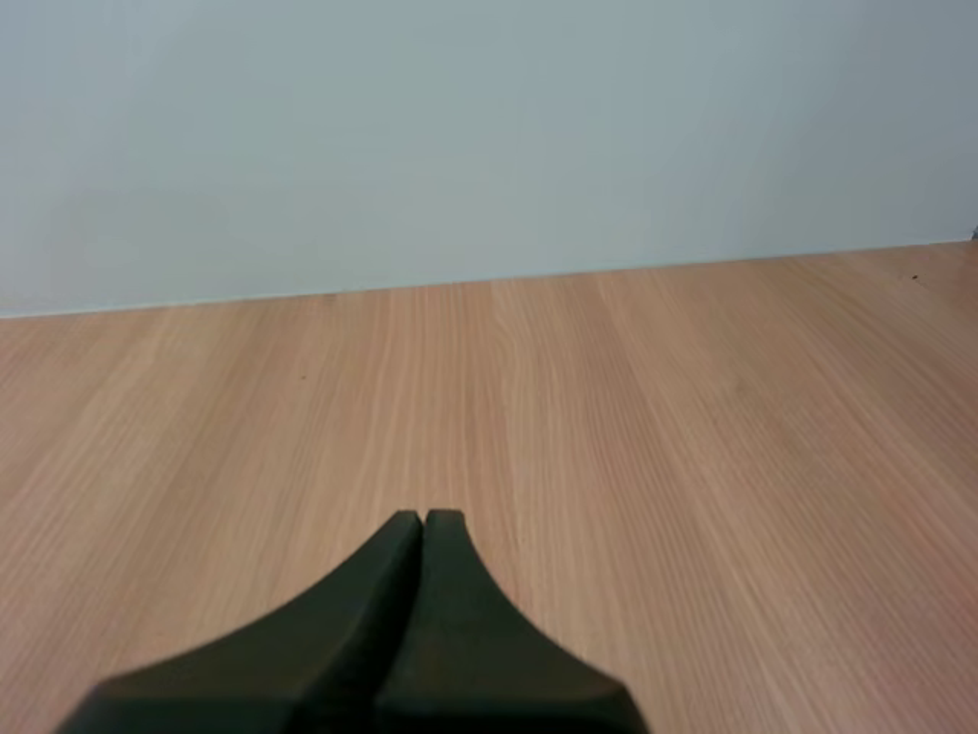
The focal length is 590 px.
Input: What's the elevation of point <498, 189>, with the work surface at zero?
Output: Its height is 0.074 m.
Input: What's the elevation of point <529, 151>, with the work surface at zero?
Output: Its height is 0.101 m.
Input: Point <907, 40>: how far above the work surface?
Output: It's 0.156 m up.
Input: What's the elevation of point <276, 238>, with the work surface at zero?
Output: Its height is 0.049 m.
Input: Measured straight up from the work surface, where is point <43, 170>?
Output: Its height is 0.115 m.
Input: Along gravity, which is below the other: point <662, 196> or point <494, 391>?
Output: Point <494, 391> is lower.
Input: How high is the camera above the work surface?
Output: The camera is at 0.220 m.
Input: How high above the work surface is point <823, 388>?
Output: Its height is 0.000 m.
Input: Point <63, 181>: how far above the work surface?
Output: Its height is 0.106 m.
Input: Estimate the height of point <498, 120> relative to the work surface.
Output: It's 0.124 m up.
